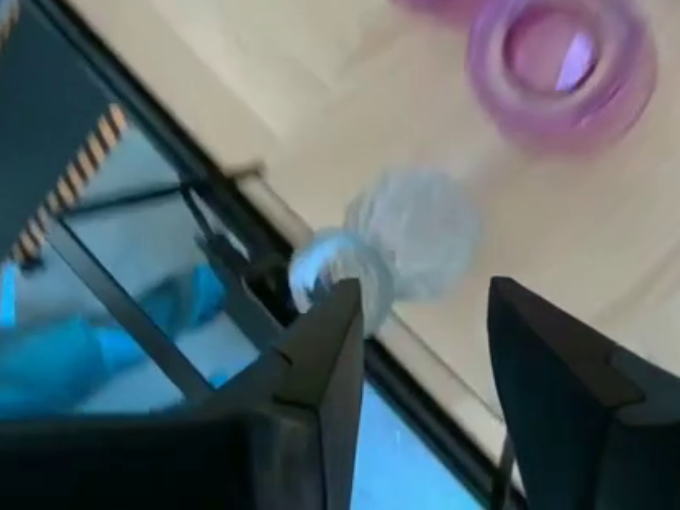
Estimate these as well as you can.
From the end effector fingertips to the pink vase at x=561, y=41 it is 6.1 in.
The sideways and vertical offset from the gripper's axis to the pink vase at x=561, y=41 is 2.4 in right and 1.8 in up.
